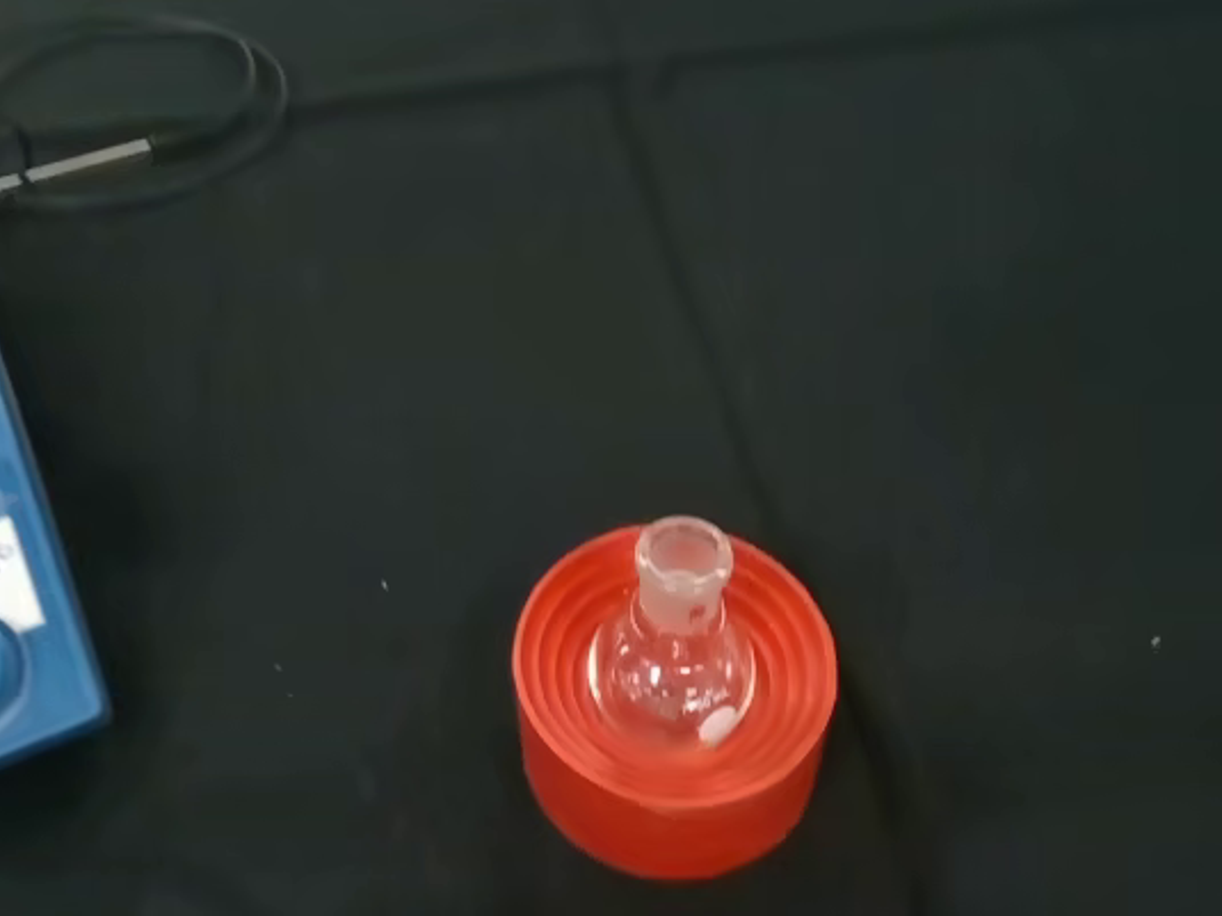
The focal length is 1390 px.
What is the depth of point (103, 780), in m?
0.45
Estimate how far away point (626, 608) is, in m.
0.42
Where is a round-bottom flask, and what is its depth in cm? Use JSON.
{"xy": [672, 656], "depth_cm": 40.1}
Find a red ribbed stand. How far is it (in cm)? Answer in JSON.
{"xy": [674, 745], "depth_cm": 40.6}
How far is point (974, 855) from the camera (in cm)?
41.8
